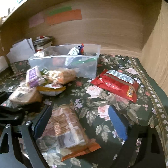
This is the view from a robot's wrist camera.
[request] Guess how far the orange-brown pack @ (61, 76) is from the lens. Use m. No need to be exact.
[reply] Roughly 0.17 m.
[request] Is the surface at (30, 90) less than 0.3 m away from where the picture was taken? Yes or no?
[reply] Yes
